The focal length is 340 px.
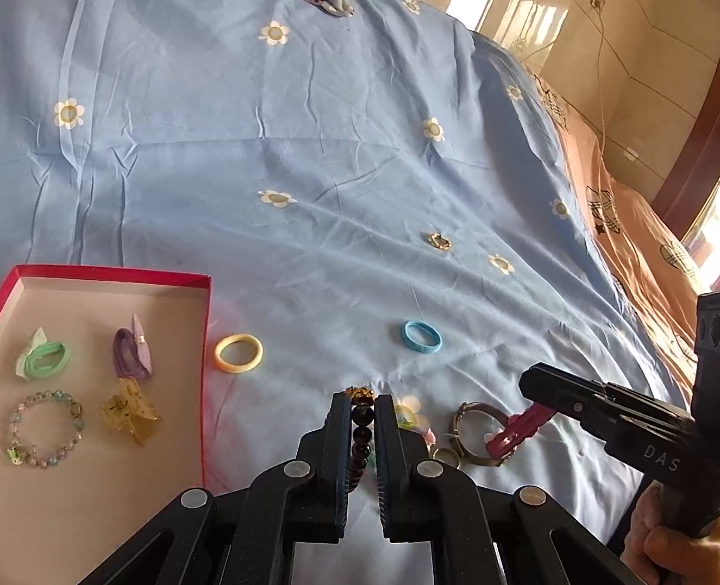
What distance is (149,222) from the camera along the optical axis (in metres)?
0.31

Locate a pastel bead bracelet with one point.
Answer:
(44, 433)

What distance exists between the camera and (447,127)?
57.2cm

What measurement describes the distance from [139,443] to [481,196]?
638 millimetres

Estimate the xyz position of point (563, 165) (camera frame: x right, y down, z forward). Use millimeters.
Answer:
(478, -311, 649)

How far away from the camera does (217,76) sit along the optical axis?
37.9 centimetres

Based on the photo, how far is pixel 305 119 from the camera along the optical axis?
0.46 metres

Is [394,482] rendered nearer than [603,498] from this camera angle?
Yes

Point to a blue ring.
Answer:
[420, 336]

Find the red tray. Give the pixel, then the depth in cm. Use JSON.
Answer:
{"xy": [104, 276], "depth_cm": 22.9}

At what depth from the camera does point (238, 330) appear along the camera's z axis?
0.870 feet

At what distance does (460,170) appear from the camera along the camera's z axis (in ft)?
1.91

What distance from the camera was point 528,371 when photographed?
0.17 metres

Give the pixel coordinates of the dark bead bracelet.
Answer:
(360, 436)

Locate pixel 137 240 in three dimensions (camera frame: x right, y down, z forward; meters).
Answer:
(-0.228, -0.058, 0.288)

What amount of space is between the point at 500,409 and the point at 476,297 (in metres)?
0.15

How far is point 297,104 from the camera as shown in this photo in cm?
45.1

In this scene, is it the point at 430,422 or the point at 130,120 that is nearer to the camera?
the point at 430,422

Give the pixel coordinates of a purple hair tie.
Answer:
[131, 349]

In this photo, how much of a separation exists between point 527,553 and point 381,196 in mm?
488

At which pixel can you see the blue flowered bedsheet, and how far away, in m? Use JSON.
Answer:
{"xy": [289, 142], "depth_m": 0.453}

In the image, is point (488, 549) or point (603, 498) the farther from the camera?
point (603, 498)

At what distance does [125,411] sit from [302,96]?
18.88 inches
